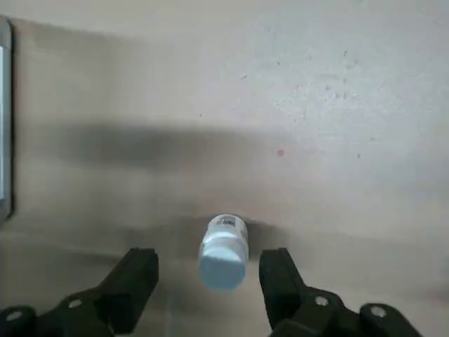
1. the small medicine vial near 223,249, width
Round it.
Approximately 3 cm
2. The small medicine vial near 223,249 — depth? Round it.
Approximately 16 cm
